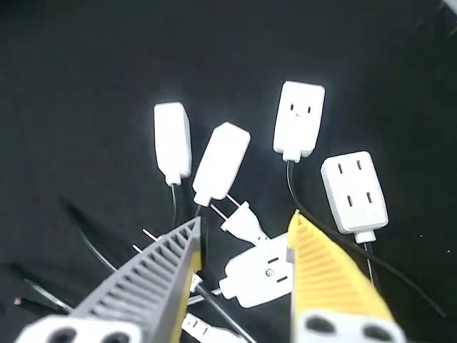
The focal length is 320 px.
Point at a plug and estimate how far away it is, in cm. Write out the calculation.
Location: (300, 107)
Opposite edges: (291, 160), (304, 83)
Size in the image = √((304 - 291)² + (160 - 83)²) = 78 px
Actual size ≈ 5.3 cm
Distance = focal length × actual size / size in the image = 320 × 5.3 / 78 = 21.7 cm
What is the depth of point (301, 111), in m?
0.215
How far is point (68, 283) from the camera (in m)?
0.219
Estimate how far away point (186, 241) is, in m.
0.111
